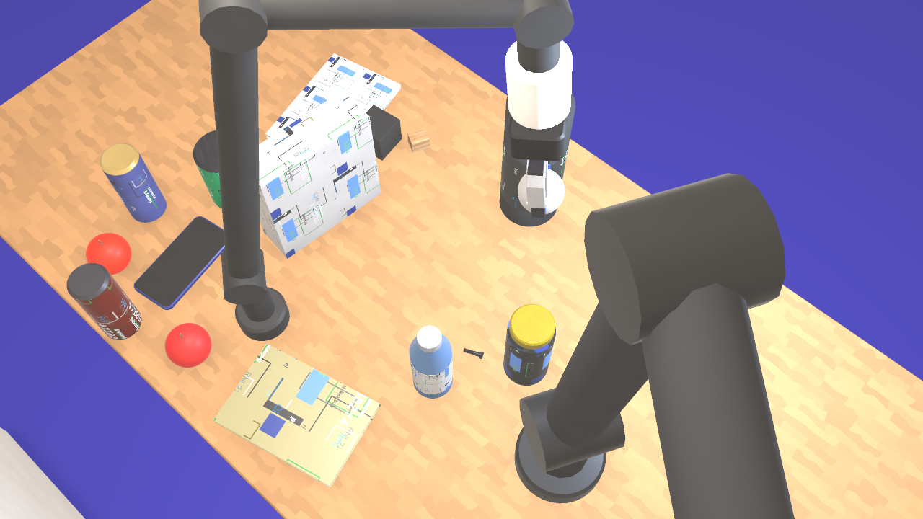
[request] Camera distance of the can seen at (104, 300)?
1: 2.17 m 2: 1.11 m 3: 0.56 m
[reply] 2
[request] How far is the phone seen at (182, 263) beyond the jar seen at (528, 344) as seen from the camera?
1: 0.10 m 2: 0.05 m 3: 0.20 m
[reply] 3
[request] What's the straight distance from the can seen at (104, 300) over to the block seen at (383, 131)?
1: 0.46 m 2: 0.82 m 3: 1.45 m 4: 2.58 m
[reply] 1
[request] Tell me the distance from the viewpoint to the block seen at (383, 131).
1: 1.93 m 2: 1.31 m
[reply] 2
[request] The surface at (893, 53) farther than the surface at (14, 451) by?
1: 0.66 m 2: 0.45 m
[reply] 1
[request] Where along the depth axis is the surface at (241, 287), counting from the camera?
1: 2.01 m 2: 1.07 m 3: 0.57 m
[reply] 2
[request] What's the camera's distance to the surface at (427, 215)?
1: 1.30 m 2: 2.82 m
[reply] 1
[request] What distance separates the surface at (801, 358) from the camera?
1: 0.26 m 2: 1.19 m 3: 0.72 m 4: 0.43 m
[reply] 2
